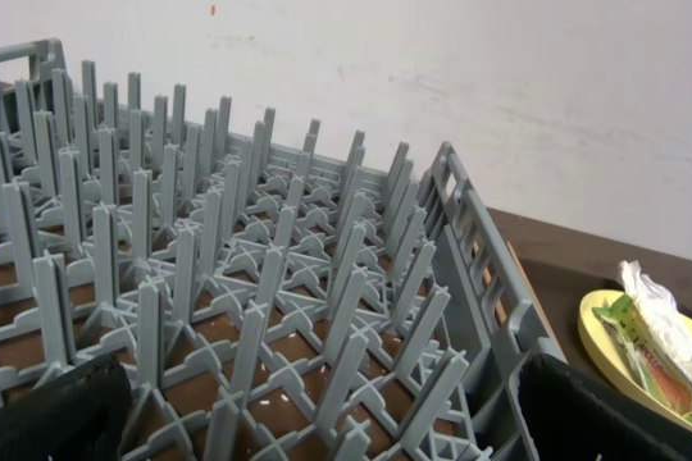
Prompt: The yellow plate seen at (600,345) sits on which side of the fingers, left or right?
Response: right

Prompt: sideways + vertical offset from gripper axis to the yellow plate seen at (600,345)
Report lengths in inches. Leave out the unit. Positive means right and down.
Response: [10.2, 7.5]

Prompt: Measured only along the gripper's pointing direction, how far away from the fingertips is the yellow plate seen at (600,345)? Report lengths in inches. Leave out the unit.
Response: 8.9

